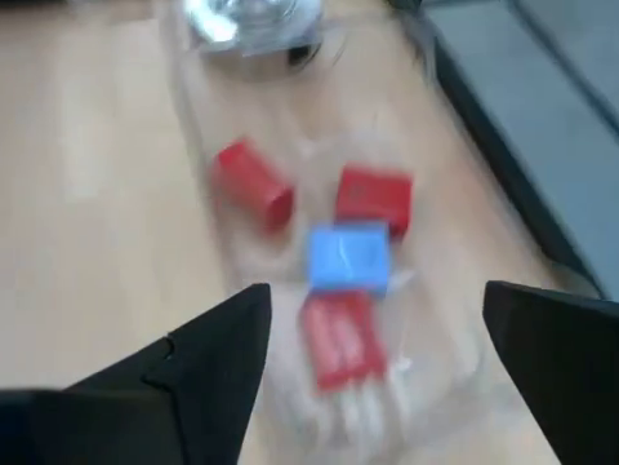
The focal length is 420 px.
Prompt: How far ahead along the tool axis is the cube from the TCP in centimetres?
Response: 16.7

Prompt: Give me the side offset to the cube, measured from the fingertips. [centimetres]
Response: left: 0.7

